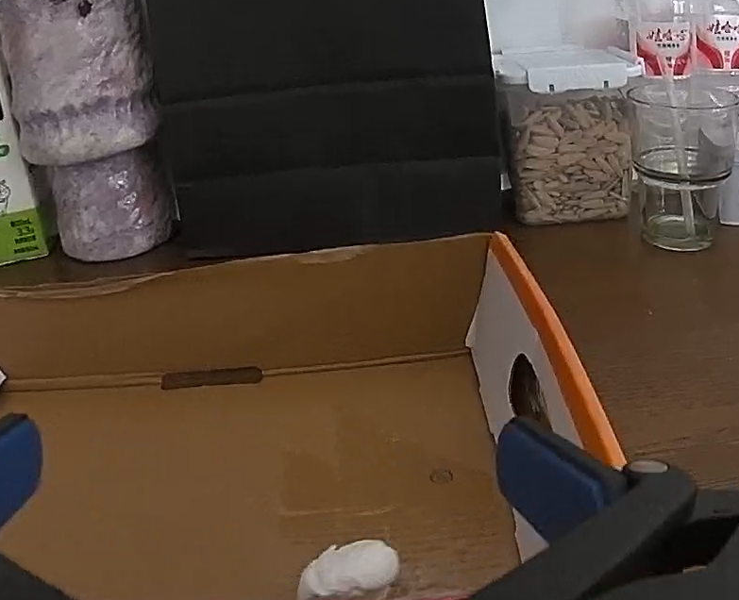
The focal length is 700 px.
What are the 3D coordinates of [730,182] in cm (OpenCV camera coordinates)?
(28.8, -8.6, 49.7)

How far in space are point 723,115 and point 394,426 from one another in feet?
1.025

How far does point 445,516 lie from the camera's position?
0.959 feet

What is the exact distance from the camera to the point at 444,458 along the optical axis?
323 millimetres

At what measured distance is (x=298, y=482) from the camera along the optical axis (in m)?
0.318

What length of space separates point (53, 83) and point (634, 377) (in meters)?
0.464

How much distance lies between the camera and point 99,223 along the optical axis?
567 mm

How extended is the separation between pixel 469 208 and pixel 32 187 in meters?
0.384

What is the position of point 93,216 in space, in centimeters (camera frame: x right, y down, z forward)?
(-23.4, -7.0, 56.4)

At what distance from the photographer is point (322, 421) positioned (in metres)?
0.356

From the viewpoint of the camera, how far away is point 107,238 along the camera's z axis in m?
0.573

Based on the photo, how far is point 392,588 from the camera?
0.856 ft

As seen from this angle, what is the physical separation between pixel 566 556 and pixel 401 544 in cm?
22.2

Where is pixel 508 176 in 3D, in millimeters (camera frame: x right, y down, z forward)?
(114, -98, 559)

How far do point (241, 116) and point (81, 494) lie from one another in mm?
315

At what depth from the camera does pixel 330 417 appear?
359 mm

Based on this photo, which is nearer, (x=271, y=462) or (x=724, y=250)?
(x=271, y=462)

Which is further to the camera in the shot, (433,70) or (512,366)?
(433,70)

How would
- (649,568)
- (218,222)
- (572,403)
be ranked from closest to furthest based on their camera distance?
(649,568), (572,403), (218,222)

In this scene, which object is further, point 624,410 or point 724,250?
point 724,250

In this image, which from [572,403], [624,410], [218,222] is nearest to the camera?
[572,403]

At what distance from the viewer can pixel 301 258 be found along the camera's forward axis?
0.368 m

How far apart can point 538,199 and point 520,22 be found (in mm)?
169
